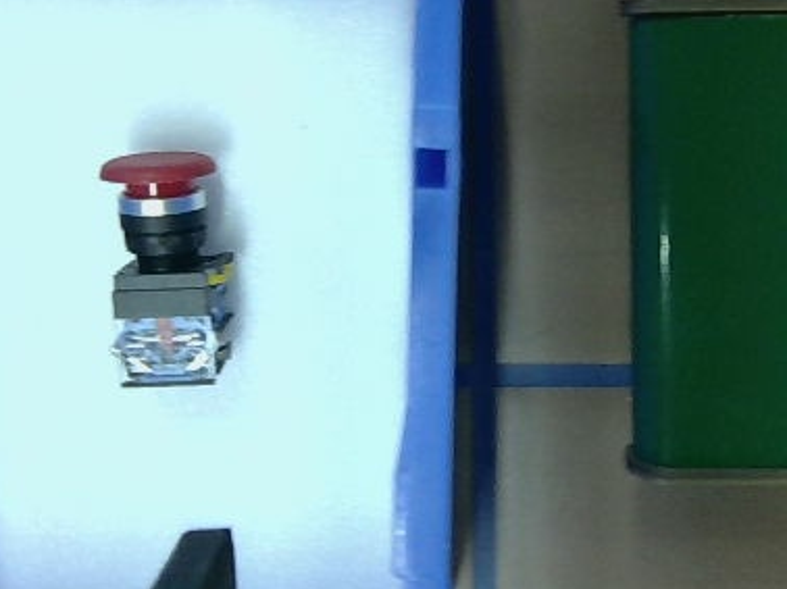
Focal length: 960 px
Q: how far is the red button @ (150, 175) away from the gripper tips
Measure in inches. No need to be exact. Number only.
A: 9
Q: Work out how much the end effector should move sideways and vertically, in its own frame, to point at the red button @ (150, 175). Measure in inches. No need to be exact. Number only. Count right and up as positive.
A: [-5, 2]
